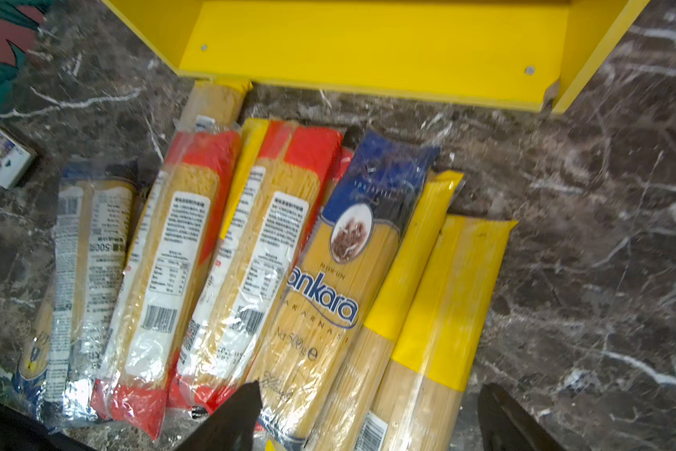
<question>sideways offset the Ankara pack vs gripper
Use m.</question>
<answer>Left 0.033 m</answer>
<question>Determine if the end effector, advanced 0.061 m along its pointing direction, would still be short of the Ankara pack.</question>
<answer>Yep</answer>
